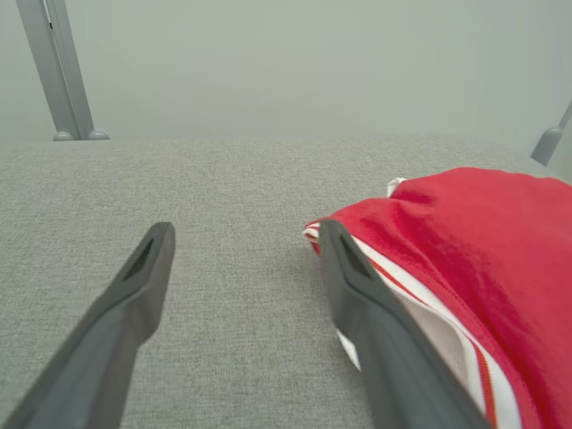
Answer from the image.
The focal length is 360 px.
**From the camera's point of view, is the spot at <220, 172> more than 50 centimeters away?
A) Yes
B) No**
B

